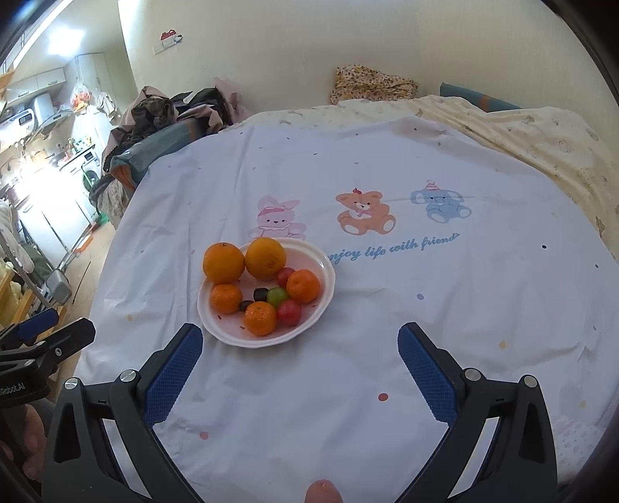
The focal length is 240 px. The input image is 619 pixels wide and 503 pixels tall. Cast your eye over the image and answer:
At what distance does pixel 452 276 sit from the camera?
0.940 feet

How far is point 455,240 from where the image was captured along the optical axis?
33.1 cm

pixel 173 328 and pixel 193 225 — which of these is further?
pixel 193 225

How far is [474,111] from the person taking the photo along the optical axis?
2.230 ft

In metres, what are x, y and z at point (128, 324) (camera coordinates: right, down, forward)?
(-0.267, 0.106, 0.291)

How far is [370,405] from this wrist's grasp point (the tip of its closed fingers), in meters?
0.154

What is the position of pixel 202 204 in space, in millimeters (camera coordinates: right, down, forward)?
(-229, -125, 518)

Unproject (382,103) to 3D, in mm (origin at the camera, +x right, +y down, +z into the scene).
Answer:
(430, -798, 993)

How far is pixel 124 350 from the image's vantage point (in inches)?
10.22

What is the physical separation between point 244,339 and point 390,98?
1705mm

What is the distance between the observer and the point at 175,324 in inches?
11.84

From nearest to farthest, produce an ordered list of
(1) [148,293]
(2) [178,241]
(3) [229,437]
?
(3) [229,437] < (1) [148,293] < (2) [178,241]

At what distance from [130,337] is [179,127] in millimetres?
747

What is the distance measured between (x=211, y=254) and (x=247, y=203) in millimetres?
209

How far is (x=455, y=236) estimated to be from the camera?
0.336 meters

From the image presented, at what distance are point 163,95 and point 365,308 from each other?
1196 mm

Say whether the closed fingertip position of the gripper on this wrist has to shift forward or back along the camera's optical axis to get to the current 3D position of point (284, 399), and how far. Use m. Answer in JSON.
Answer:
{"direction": "forward", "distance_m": 0.094}

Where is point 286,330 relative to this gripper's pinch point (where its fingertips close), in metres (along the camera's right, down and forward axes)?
(-0.018, 0.054, 0.156)

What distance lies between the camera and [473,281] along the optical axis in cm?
27.0

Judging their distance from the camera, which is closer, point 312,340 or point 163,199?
point 312,340

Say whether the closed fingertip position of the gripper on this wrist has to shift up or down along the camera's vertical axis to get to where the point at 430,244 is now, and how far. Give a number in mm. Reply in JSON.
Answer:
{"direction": "up", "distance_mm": 56}

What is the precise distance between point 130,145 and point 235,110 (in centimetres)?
73.9

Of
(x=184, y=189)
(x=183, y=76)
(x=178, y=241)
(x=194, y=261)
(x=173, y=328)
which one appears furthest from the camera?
(x=183, y=76)

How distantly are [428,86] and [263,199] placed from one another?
5.612ft

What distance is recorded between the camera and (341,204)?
1.476 feet

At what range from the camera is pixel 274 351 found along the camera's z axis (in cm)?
26.8
